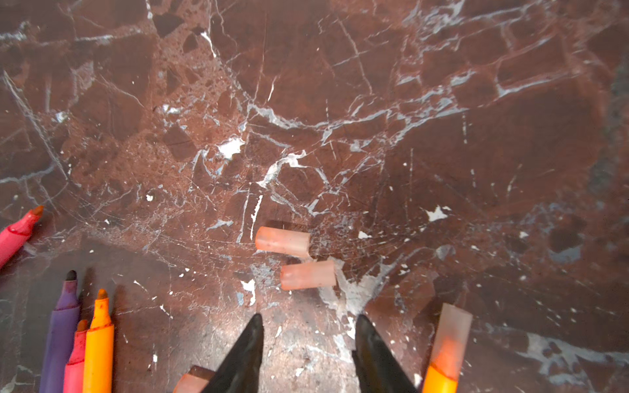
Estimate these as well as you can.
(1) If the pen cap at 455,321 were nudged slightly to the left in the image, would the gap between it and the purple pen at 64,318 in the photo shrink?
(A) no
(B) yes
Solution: (B) yes
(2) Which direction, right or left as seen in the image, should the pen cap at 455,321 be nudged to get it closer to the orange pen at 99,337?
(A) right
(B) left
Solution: (B) left
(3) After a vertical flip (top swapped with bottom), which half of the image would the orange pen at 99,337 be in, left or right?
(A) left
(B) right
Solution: (A) left
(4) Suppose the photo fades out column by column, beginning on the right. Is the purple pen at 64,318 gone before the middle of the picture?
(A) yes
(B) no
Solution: (B) no
